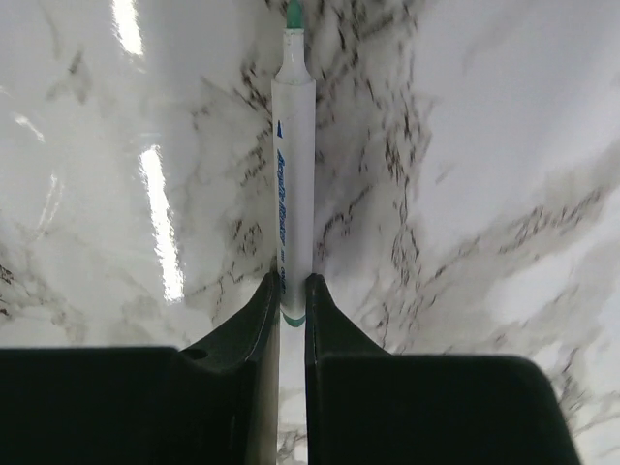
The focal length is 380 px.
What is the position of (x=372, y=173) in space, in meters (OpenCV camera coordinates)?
(0.020, -0.021, 0.129)

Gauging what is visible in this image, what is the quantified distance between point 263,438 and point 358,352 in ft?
0.12

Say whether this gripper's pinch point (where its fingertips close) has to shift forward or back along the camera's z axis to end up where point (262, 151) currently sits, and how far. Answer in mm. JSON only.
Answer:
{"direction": "back", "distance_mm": 27}

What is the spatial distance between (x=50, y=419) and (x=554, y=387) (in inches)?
9.42

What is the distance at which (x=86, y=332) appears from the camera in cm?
16.2

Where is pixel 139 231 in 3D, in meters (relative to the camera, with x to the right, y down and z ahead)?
(-0.062, -0.002, 0.136)

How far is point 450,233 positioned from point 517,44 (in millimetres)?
65

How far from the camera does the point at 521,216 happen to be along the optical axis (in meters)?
0.14

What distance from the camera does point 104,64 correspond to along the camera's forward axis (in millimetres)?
106

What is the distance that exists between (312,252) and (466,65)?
3.04 inches

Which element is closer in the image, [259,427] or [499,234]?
[259,427]

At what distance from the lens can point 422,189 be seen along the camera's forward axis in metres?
0.13

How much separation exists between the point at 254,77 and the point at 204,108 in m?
0.02

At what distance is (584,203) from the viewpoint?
140mm

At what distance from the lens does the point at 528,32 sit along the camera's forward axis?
0.352 feet

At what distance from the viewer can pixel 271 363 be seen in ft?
0.35

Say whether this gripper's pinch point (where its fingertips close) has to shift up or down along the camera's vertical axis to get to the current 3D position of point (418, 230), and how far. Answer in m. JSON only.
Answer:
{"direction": "up", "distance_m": 0.021}

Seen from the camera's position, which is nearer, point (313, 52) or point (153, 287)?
point (313, 52)

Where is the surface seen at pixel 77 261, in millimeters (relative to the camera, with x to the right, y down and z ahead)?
(-88, 9, 142)

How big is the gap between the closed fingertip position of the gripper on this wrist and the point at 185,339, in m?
0.06

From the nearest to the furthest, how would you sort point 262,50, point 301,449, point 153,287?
point 262,50
point 153,287
point 301,449

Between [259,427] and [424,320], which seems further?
[424,320]

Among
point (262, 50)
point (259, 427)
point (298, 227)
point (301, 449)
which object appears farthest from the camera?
point (301, 449)

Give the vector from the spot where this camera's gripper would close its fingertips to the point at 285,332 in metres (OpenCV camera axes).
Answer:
(-0.006, 0.024, 0.019)

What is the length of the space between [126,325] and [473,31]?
16.7 centimetres

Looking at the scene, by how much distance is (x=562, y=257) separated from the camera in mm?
153

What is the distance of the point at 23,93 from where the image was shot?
109mm
